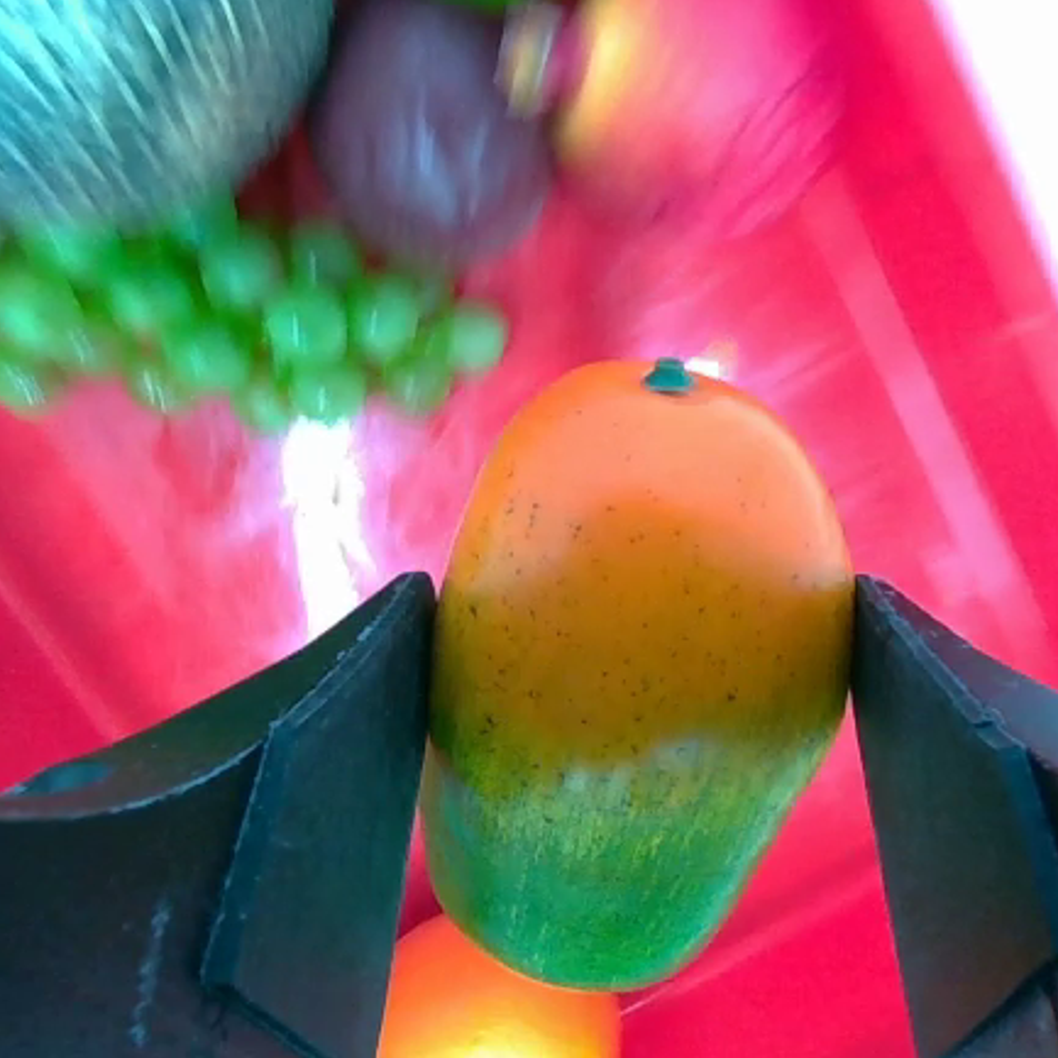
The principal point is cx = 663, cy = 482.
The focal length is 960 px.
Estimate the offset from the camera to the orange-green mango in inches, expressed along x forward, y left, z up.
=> (4.7, 0.1, -0.7)
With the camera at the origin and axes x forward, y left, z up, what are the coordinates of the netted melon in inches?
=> (5.4, 3.4, 2.7)
